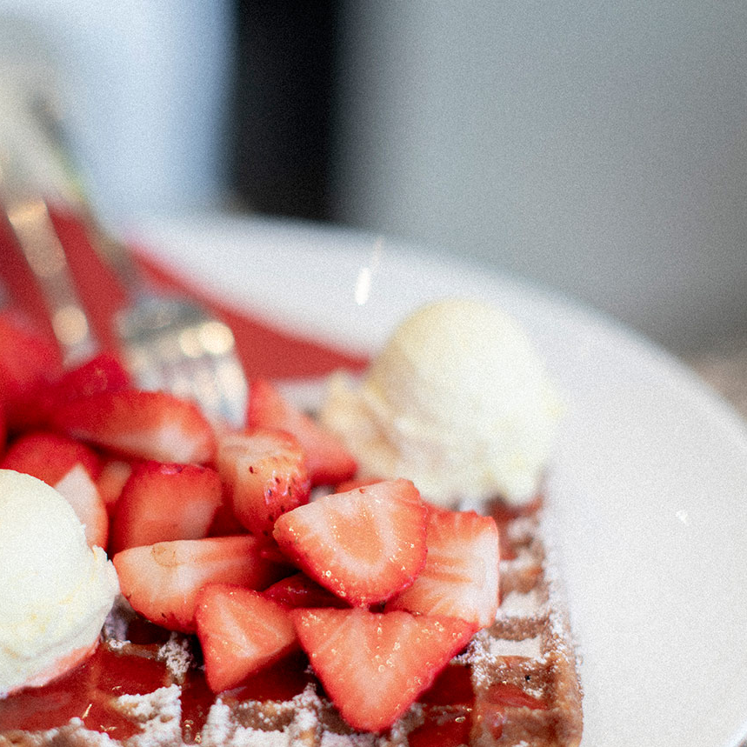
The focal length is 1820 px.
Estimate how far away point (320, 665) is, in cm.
32.7
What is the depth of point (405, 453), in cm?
38.3
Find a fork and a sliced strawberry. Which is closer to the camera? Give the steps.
Fork: pixel (153, 316), depth ≈ 45.4 cm
Sliced strawberry: pixel (376, 658), depth ≈ 32.6 cm
Compare the depths: 32.6 < 45.4
Closer to the camera: sliced strawberry
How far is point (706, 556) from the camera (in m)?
0.38
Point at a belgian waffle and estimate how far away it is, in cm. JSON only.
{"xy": [204, 732], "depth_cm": 32.5}
